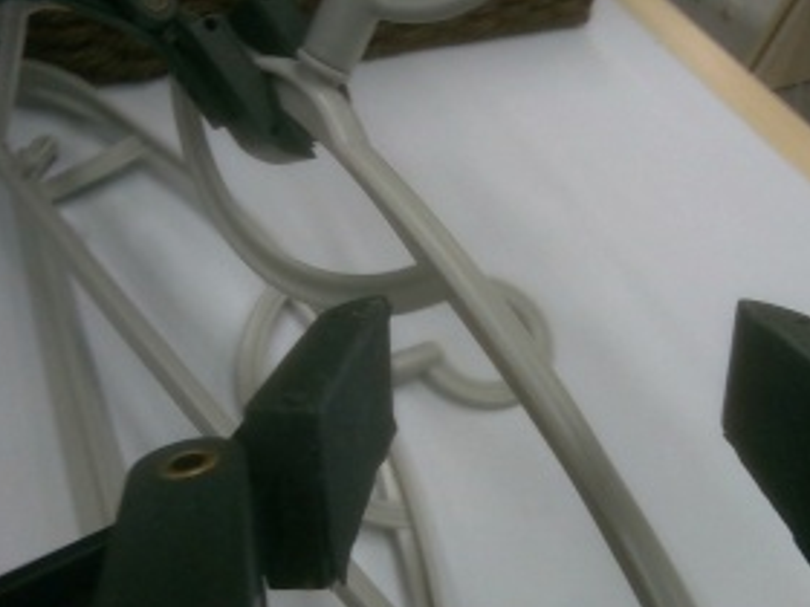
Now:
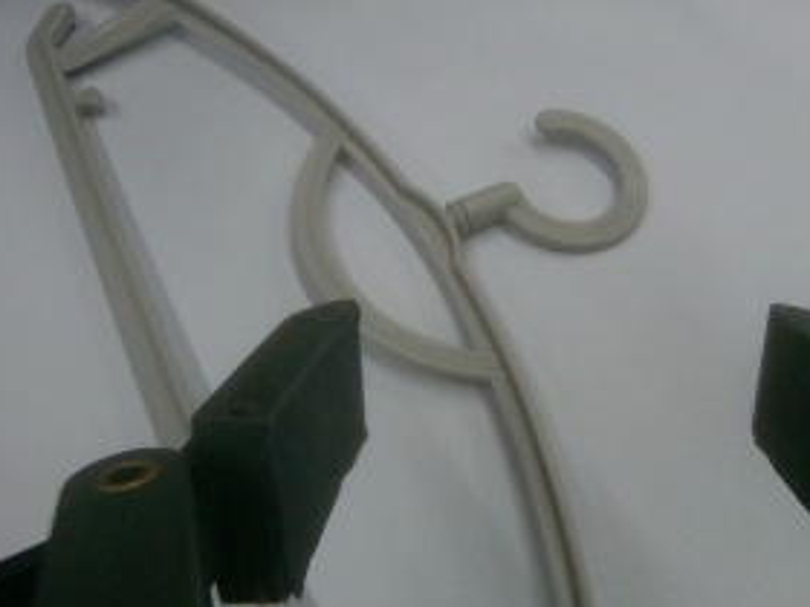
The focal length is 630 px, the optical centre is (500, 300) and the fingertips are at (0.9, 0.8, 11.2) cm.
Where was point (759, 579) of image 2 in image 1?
out of view
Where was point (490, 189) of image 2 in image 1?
[416, 347]
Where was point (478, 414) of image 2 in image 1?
[384, 560]
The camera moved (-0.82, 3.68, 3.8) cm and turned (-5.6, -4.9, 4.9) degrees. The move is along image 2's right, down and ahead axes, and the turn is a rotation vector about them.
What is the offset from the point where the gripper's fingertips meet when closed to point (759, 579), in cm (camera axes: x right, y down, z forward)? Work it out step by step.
Same point in image 1: out of view, so can't triangulate
Estimated depth ≈ 17.8 cm
Right of the camera = (x - centre x) · depth / focal length = (759 - 500) · 17.8 / 630 = 7.3 cm
Down from the camera = (y - centre y) · depth / focal length = (579 - 300) · 17.8 / 630 = 7.9 cm
From the fingertips = (right, down, depth) - fingertips = (7.3, 7.9, 17.8) - (0.9, 0.8, 11.2) = (6.4, 7.1, 6.6) cm
Between the fingers? no
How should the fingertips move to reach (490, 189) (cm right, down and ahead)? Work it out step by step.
Same point in image 1: (416, 347)
Lens distortion: small
Corrected for the turn = (416, 347) rotated by (5.6, 4.9, -4.9) degrees = (472, 290)
Disparity in y = 290 - 189 = 101 px
Pixels from centre = 290 - 300 = -10 px
Depth = (focal length · move down - pixels from centre · move ahead) / disparity = (630 · 3.68 - (-10) · 3.8) / 101 = (2318.4 - (-38)) / 101 = 2356.4 / 101 = 23.3 cm
Right of the camera = (x - centre x) · depth / focal length = (490 - 500) · 23.3 / 630 = -0.4 cm
Down from the camera = (y - centre y) · depth / focal length = (189 - 300) · 23.3 / 630 = -4.1 cm
From the fingertips = (right, down, depth) - fingertips = (-0.4, -4.1, 23.3) - (0.9, 0.8, 11.2) = (-1.3, -4.9, 12.1) cm
Between the fingers? no
